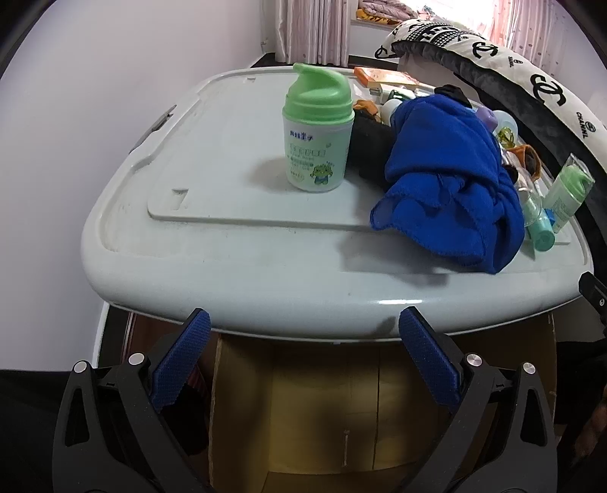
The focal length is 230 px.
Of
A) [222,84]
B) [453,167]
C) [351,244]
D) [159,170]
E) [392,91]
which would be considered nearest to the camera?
[453,167]

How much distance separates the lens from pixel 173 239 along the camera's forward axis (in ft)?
0.493

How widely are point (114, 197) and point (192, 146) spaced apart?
10.1 cm

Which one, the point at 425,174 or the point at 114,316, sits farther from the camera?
the point at 114,316

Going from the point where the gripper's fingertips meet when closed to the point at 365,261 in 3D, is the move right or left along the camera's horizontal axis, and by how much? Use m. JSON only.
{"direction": "right", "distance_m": 0.038}

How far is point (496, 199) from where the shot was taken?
11.0cm

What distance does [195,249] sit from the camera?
0.147m

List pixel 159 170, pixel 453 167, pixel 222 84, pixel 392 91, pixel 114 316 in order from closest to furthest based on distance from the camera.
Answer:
pixel 453 167, pixel 159 170, pixel 392 91, pixel 222 84, pixel 114 316

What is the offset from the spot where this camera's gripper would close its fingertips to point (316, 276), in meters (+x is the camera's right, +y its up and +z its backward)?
(0.006, 0.018, 0.000)

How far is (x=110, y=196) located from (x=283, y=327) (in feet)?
0.700

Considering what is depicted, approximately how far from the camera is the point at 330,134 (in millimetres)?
133

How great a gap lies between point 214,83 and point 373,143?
0.354 meters

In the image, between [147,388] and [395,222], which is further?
[395,222]

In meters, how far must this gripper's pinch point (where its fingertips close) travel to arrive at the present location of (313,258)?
0.031

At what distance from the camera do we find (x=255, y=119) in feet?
0.802

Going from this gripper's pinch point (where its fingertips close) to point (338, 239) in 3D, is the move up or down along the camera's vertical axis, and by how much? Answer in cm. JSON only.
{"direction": "up", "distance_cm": 3.9}

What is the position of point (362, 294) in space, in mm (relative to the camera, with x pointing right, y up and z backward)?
(31, -27, -125)

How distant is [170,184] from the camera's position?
0.596 feet

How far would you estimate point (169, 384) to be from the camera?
0.063 meters

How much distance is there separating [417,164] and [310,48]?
6.062ft

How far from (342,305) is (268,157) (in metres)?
0.148

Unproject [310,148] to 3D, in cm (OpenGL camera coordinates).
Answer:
(0.3, 6.2, -14.1)

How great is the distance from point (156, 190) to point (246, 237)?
0.359 feet

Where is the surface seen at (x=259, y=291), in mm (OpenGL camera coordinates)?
(-25, -25, -125)

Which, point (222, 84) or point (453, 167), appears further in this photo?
point (222, 84)

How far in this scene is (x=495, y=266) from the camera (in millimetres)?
125

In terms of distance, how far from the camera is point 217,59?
740 millimetres
